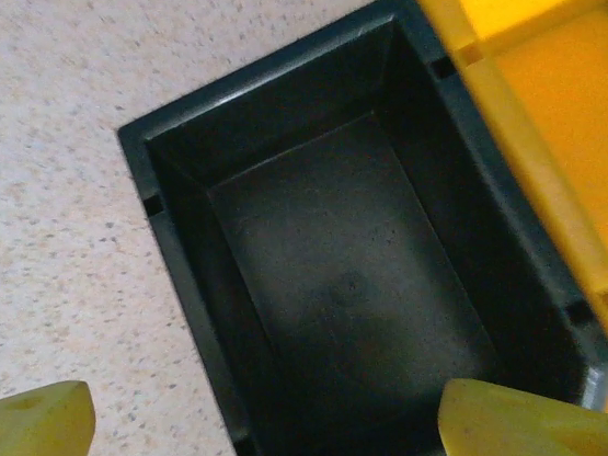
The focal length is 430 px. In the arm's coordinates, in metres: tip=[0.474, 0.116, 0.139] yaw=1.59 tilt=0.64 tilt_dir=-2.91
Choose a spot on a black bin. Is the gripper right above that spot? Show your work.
Black bin: at (142, 139)
Where the gripper would land: (302, 350)
Error right in the image ≈ -0.053 m
Error up in the image ≈ 0.083 m
Image right, in the arm's axes = (cos(yaw), sin(yaw)) = (cos(1.59), sin(1.59)) = (-0.019, 1.000)
Image up, in the arm's axes = (-sin(yaw), cos(yaw)) = (-1.000, -0.019)
Move = error right × image right + error up × image up = -0.053 × (-0.019, 1.000) + 0.083 × (-1.000, -0.019) = (-0.082, -0.055) m
New position = tip + move = (0.474, 0.116) + (-0.082, -0.055) = (0.392, 0.061) m
Length of the move = √((-0.082)² + (-0.055)²) = 0.099 m
Lined up (within 0.02 m)? 0.099 ≥ 0.02, so no
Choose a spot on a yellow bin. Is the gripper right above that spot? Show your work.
Yellow bin: at (520, 73)
Where the gripper would land: (302, 350)
Error right in the image ≈ 0.113 m
Error up in the image ≈ 0.136 m
Image right, in the arm's axes = (cos(yaw), sin(yaw)) = (cos(1.59), sin(1.59)) = (-0.019, 1.000)
Image up, in the arm's axes = (-sin(yaw), cos(yaw)) = (-1.000, -0.019)
Move = error right × image right + error up × image up = 0.113 × (-0.019, 1.000) + 0.136 × (-1.000, -0.019) = (-0.138, 0.110) m
New position = tip + move = (0.474, 0.116) + (-0.138, 0.110) = (0.336, 0.226) m
Length of the move = √((-0.138)² + 0.110²) = 0.176 m
Lined up (within 0.02 m)? 0.176 ≥ 0.02, so no
